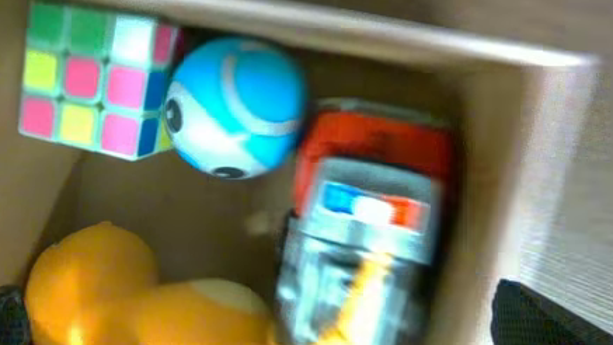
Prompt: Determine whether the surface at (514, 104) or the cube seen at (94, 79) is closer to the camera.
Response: The surface at (514, 104).

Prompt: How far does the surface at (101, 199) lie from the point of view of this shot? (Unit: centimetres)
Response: 24.3 centimetres.

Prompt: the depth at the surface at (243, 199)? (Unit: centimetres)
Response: 23.5 centimetres.

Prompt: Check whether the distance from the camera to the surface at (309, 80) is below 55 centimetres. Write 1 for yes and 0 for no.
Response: 1

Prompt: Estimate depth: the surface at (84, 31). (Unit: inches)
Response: 6.6 inches.

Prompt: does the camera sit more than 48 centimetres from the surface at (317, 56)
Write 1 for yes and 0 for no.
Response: 0

